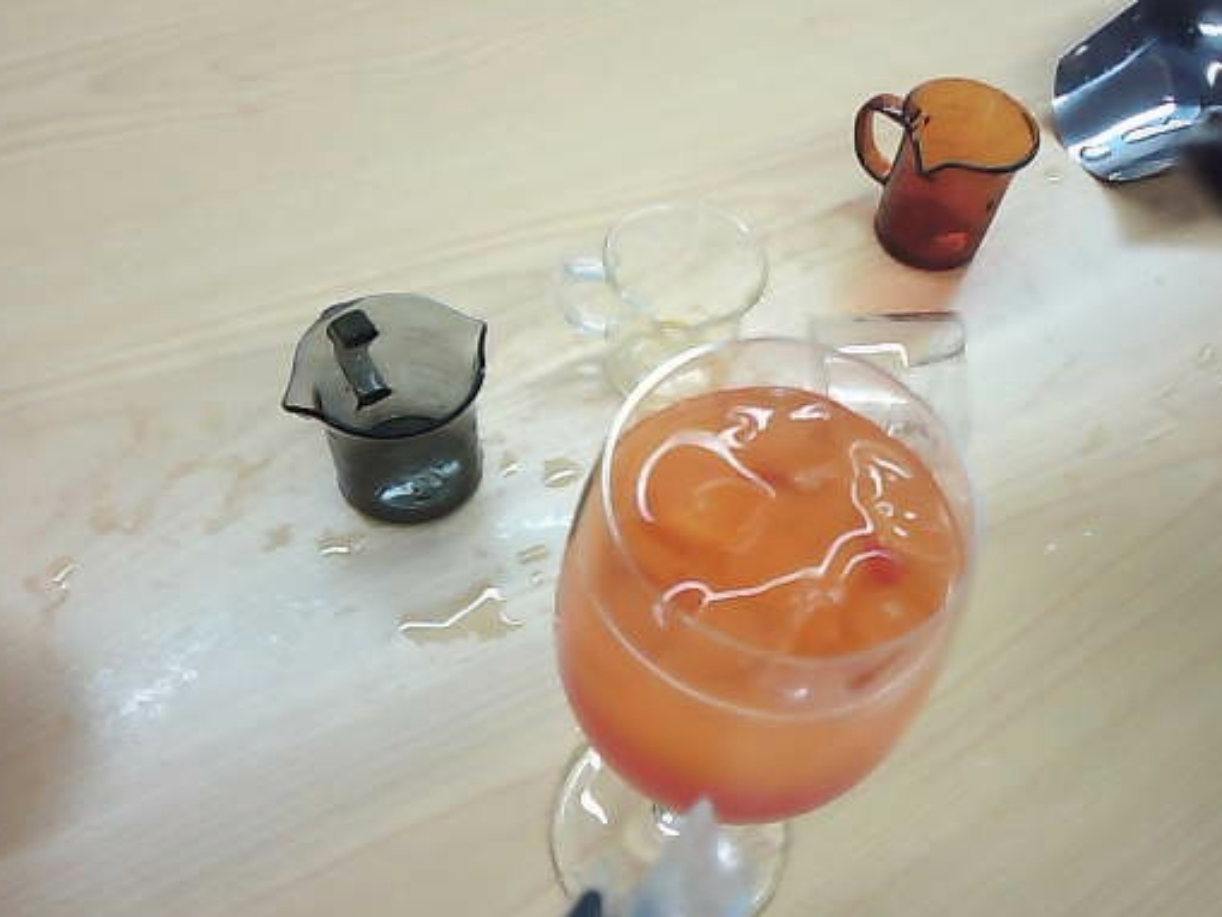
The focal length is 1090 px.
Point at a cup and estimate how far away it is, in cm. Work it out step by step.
Location: (968, 135)
Edge pixels: (932, 80), (974, 250)
Span in pixels = √((974 − 932)² + (250 − 80)²) = 175 px
Physical span ≈ 7.4 cm
Depth = focal length × physical span ÷ span in pixels = 1090 × 7.4 ÷ 175 = 46.1 cm
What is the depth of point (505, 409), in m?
0.42
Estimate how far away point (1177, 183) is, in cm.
55.5
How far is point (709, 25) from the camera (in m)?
0.57
